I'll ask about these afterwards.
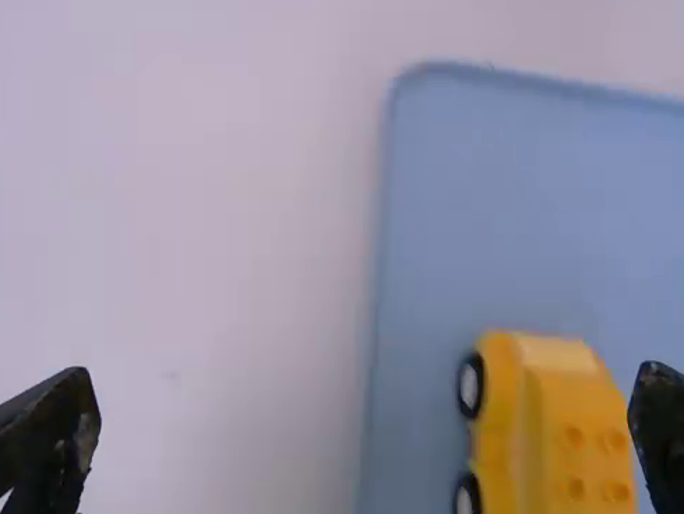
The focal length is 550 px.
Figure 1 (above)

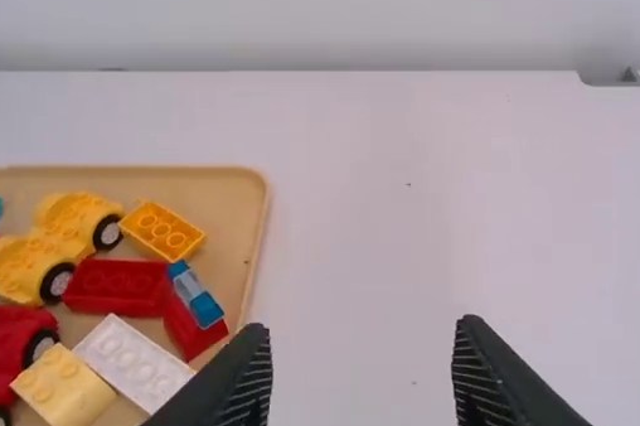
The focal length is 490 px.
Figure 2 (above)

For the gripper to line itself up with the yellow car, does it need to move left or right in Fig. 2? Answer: Left.
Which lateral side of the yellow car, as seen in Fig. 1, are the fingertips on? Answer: Left.
